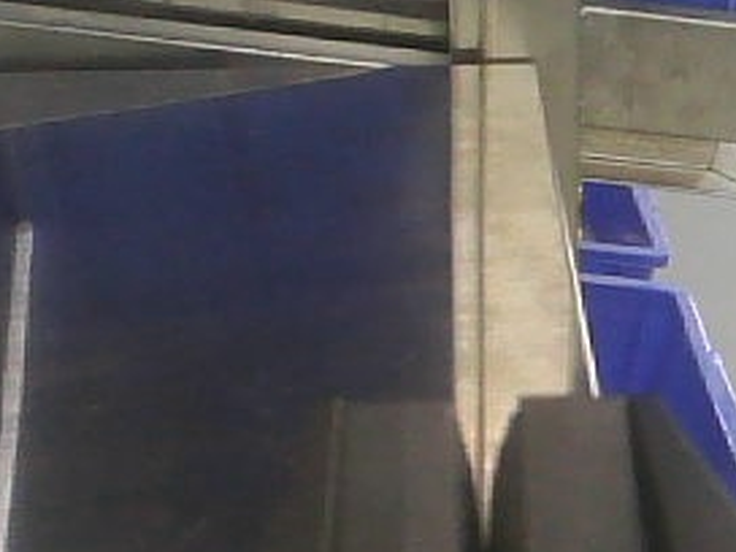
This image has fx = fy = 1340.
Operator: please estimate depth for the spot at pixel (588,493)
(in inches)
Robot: 4.0
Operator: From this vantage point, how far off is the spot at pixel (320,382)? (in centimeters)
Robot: 40.8
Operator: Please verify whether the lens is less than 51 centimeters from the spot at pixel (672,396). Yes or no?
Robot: No.
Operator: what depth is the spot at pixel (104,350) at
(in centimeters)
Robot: 43.1
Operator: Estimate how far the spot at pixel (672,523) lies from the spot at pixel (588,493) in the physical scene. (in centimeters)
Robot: 0.7
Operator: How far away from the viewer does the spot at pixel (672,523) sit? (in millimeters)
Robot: 95
